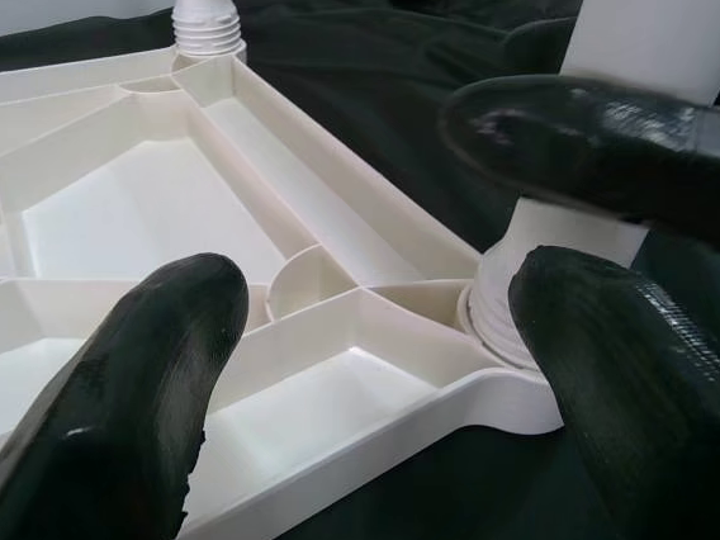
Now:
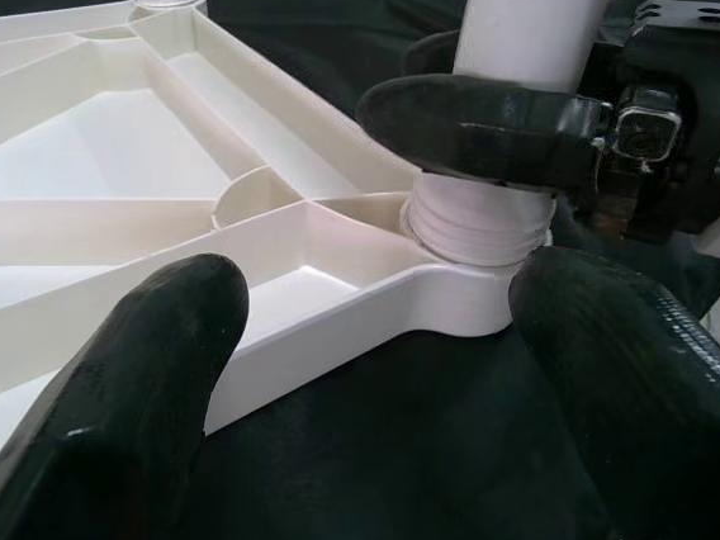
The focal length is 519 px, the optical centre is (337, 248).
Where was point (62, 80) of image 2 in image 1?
[107, 133]
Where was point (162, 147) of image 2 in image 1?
[205, 206]
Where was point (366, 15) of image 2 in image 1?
[405, 62]
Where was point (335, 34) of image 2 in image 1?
[374, 83]
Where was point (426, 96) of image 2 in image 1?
moved
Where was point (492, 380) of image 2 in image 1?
[550, 482]
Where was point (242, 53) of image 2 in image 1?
[285, 107]
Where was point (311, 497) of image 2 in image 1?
out of view
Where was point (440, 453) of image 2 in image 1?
out of view
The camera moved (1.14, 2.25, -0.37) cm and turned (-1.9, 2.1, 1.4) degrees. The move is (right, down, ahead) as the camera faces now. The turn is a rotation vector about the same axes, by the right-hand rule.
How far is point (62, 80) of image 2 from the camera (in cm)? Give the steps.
In image 1: (107, 133)
Lens distortion: small
Corrected for the turn = (107, 133) rotated by (1.9, -2.1, -1.4) degrees = (79, 119)
Shift in y = 119 - 80 = 39 px
Pixels from centre = 119 - 248 = -129 px
Depth = (focal length * move down - pixels from centre * move ahead) / shift = (519 * 2.25 - (-129) * (-0.37)) / 39 = (1167.75 - 47.73) / 39 = 1120.02 / 39 = 28.7 cm
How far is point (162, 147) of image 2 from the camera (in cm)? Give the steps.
In image 1: (205, 206)
Lens distortion: small
Corrected for the turn = (205, 206) rotated by (1.9, -2.1, -1.4) degrees = (183, 192)
Shift in y = 192 - 147 = 45 px
Pixels from centre = 192 - 248 = -56 px
Depth = (focal length * move down - pixels from centre * move ahead) / shift = (519 * 2.25 - (-56) * (-0.37)) / 45 = (1167.75 - 20.72) / 45 = 1147.03 / 45 = 25.5 cm
